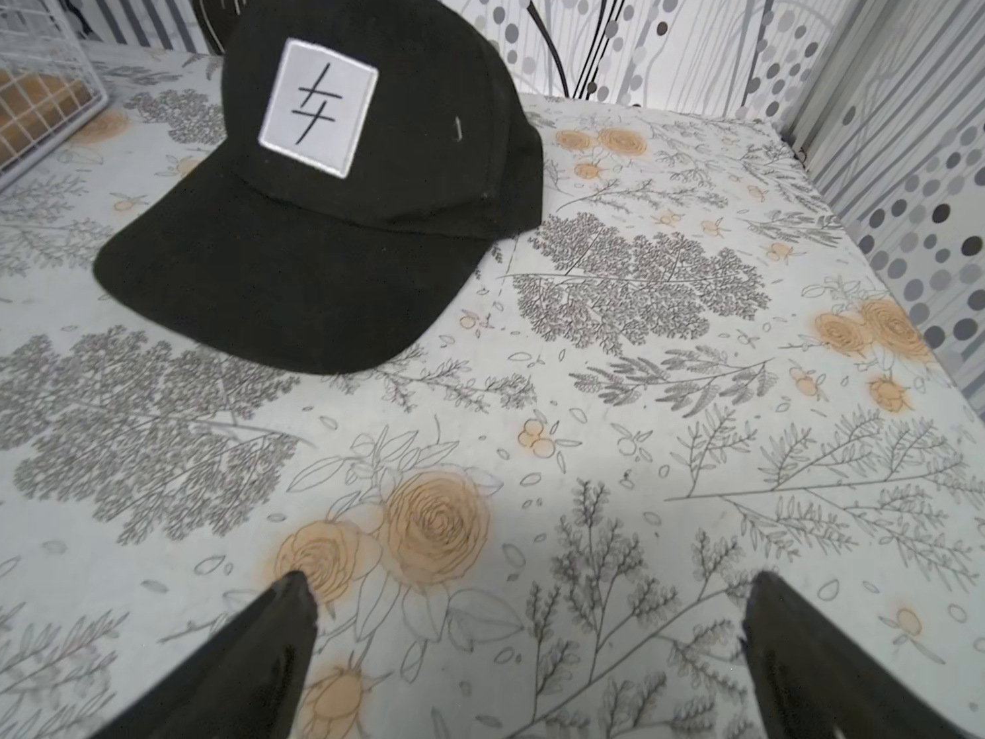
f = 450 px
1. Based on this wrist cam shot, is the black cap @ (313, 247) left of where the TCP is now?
yes
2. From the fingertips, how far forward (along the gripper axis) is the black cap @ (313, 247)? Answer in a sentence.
In the pointing direction, the distance still to close between the jaws and the black cap @ (313, 247) is 145 mm.
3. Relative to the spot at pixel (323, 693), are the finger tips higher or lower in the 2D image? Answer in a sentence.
The finger tips are higher in the 2D image.
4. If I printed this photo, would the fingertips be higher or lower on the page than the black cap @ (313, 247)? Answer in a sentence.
The fingertips are lower in the photo.
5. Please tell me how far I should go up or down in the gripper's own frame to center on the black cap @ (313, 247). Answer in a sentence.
The gripper's vertical error to the black cap @ (313, 247), expressed in its own frame, is 31 mm up.
